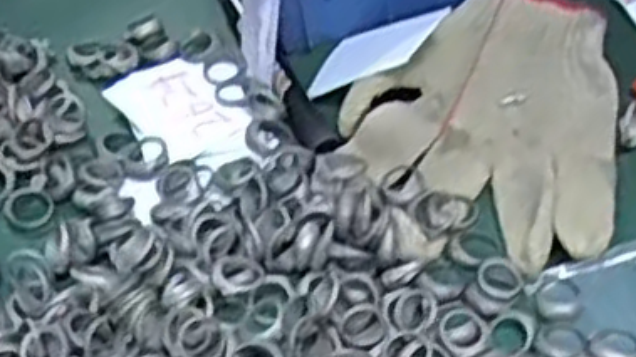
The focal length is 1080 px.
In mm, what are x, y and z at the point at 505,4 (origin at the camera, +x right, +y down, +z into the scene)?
(106, -98, 607)

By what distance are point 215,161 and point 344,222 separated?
0.091 metres

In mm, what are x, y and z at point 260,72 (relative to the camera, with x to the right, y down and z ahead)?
(-30, -57, 597)

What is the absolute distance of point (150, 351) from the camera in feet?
1.574

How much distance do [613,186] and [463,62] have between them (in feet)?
0.385

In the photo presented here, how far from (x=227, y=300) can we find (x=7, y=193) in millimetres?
144

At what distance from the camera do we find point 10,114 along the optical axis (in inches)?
23.76

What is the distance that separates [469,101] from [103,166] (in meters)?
0.193

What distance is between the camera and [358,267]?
497 mm

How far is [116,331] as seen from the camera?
0.488 meters

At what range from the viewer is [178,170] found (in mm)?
551

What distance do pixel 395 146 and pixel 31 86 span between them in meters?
0.217

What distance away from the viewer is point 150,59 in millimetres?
636

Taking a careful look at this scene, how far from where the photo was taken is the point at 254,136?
0.573 metres

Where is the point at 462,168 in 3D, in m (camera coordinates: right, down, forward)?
(0.072, -0.005, 0.533)

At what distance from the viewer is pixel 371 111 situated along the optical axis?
21.65 inches

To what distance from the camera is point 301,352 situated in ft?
1.542

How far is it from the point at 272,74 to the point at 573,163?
17.5 cm
